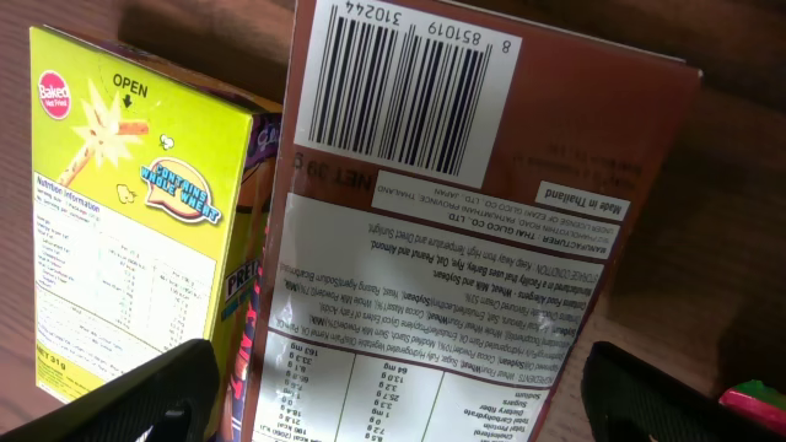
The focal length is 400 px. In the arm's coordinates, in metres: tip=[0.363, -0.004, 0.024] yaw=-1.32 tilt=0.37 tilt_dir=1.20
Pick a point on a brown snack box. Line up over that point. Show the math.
Brown snack box: pixel (482, 123)
Going straight down, the gripper lands at: (392, 362)
Gap right in the image ~ 0.018 m
Gap up in the image ~ 0.055 m
Image right, in the arm's axes = (cos(yaw), sin(yaw)) = (cos(-1.32), sin(-1.32)) = (0.248, -0.969)
Image up, in the arm's axes = (-sin(yaw), cos(yaw)) = (0.969, 0.248)
Move = gap right * image right + gap up * image up = 0.018 * (0.248, -0.969) + 0.055 * (0.969, 0.248) = (0.058, -0.004) m
Target = tip + move = (0.363, -0.004) + (0.058, -0.004) = (0.421, -0.008) m
Distance to move = sqrt(0.058**2 + (-0.004)**2) = 0.058 m
Already lined up (within 0.02 m)? 0.058 >= 0.02, so no
